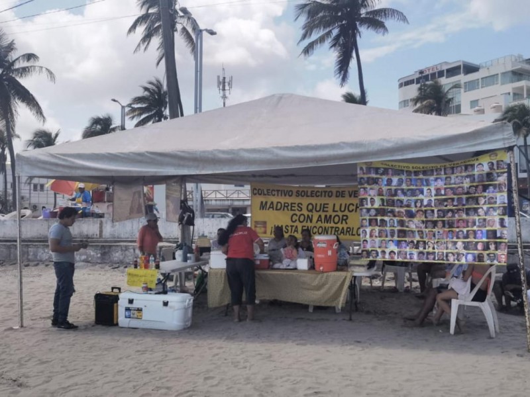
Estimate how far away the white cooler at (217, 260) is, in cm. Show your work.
Edge pixels: (217, 250), (217, 268)
Physical size ≈ 25.8 cm
Size in pixels = 268 − 250 = 18 px
Focal length ≈ 500 px
Depth = focal length × physical size / size in pixels = 500 × 25.8 / 18 = 716.7 cm
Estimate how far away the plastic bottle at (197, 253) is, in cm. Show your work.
Edge pixels: (195, 244), (197, 261)
Physical size ≈ 28.3 cm
Size in pixels = √((197 − 195)² + (261 − 244)²) = 17 px
Depth = focal length × physical size / size in pixels = 500 × 28.3 / 17 = 832.4 cm
